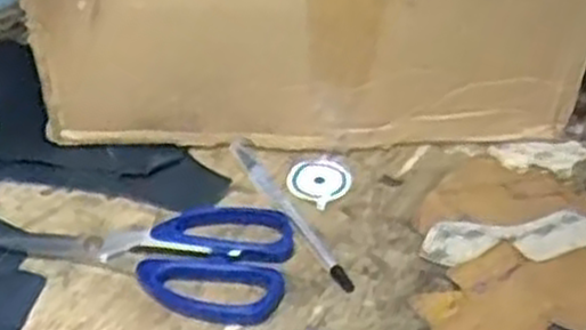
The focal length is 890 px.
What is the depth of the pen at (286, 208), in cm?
53.0
